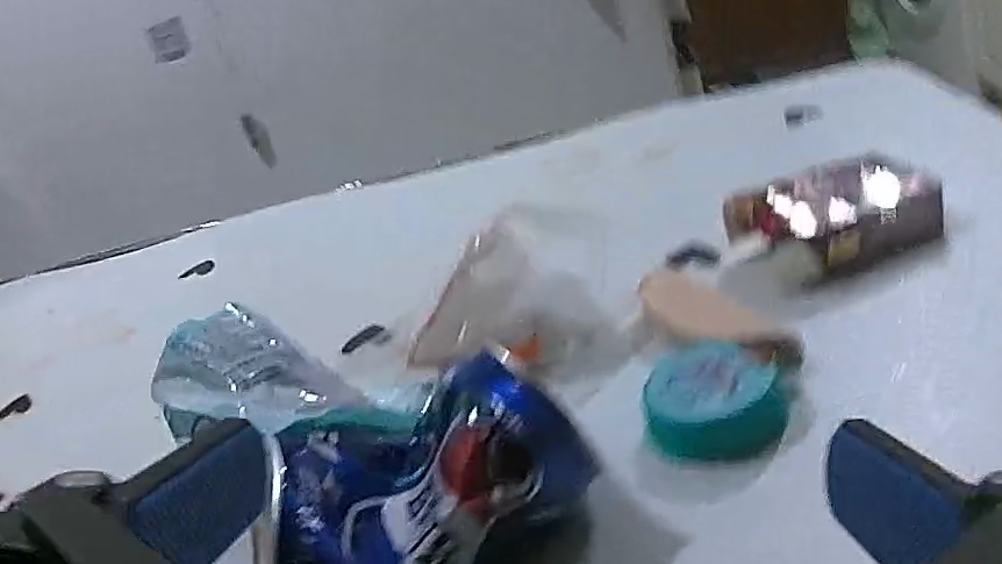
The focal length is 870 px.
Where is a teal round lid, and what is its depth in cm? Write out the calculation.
Location: (714, 406)
Edge pixels: (641, 402), (794, 402)
Size in pixels = 794 - 641 = 153 px
Actual size ~ 5.2 cm
Distance from the camera = focal length * actual size / size in pixels = 870 * 5.2 / 153 = 29.6 cm
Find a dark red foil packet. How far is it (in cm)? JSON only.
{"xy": [841, 208], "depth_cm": 36.0}
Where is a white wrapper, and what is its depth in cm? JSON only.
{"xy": [525, 297], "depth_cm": 34.3}
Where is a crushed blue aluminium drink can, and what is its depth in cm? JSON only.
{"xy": [422, 509], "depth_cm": 22.1}
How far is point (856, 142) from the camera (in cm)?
49.3
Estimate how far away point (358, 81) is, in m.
1.156
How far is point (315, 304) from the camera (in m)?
0.476
